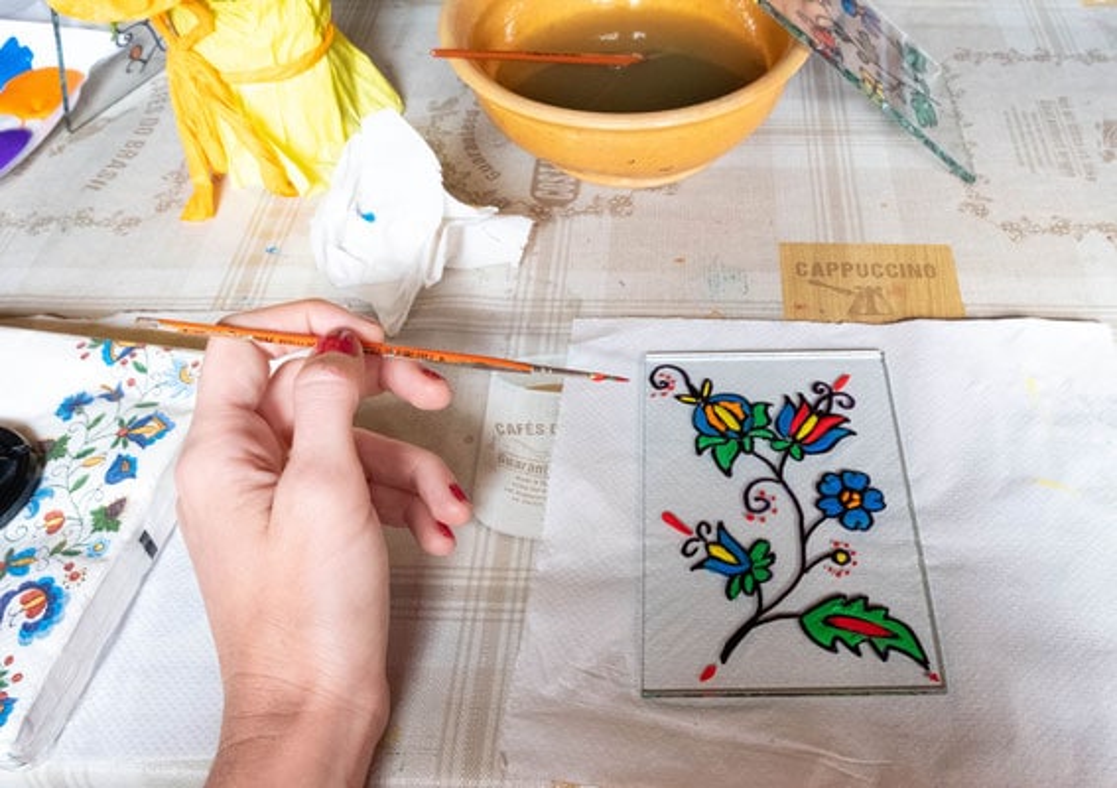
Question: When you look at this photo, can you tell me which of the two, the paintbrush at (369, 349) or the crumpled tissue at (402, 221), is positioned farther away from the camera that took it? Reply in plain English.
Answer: Farther: the crumpled tissue

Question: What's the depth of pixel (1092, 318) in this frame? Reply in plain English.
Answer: 0.541 m or so.

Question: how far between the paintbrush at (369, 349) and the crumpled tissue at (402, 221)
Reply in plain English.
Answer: Around 0.107 m, point to point.

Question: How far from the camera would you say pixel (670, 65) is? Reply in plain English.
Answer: Roughly 0.582 m.

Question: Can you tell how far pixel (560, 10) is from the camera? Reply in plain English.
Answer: Somewhere near 0.610 m.

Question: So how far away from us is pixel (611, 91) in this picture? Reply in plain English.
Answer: Approximately 0.568 m.

